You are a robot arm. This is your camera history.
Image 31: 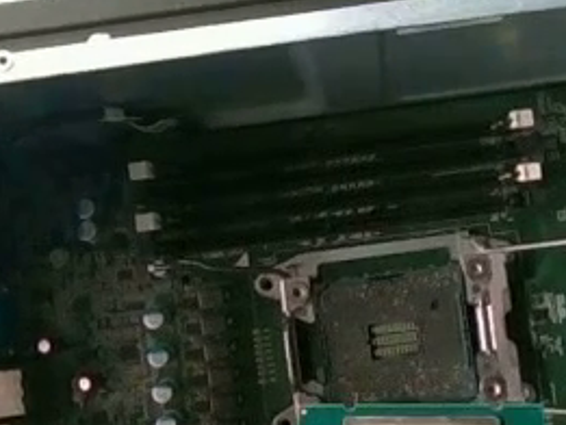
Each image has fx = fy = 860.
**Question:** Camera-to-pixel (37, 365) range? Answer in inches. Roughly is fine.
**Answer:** 13 in

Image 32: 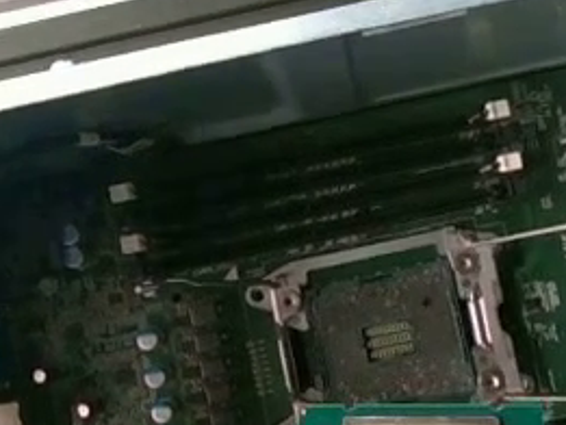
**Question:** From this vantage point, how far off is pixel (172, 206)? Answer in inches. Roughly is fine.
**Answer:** 14 in

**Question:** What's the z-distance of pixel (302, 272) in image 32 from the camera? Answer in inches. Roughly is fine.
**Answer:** 13 in

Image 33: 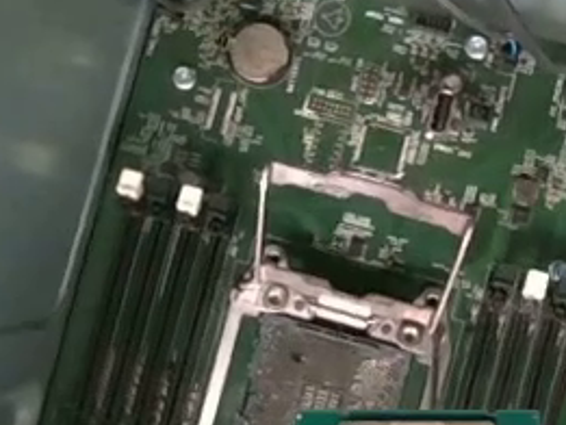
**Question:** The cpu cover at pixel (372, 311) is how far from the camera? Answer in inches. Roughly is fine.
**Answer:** 11 in

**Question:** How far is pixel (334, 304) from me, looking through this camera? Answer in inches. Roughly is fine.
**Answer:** 11 in

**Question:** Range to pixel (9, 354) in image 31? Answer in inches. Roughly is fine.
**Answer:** 14 in

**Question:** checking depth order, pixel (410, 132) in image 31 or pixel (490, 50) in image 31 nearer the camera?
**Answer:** Pixel (490, 50) in image 31

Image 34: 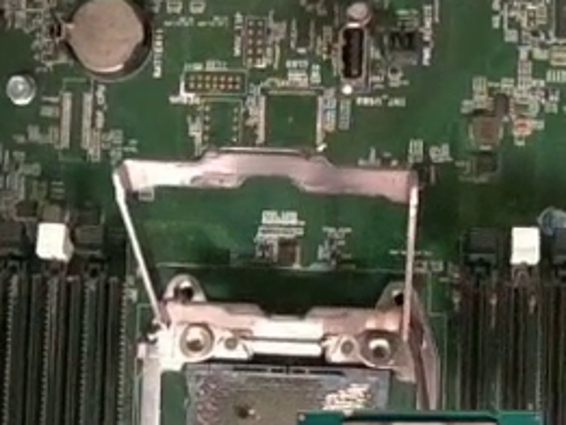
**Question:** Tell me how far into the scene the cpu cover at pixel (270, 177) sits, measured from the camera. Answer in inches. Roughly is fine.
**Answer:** 9 in

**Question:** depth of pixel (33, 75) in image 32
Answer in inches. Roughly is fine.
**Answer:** 8 in

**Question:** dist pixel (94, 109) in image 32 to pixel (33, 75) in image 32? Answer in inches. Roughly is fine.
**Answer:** 3 in

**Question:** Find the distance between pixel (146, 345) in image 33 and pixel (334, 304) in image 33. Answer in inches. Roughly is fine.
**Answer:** 3 in

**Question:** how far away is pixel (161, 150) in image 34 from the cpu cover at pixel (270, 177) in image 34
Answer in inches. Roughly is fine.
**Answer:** 1 in

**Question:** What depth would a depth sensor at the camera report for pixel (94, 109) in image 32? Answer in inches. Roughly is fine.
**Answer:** 11 in

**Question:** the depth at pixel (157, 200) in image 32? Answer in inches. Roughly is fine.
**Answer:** 14 in

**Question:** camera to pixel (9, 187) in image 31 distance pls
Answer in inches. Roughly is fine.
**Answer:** 14 in

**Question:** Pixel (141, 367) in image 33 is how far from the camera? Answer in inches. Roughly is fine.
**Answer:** 12 in

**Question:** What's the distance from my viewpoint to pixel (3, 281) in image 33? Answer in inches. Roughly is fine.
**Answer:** 10 in

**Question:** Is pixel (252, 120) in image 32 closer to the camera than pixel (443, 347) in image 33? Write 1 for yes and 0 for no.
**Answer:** 0

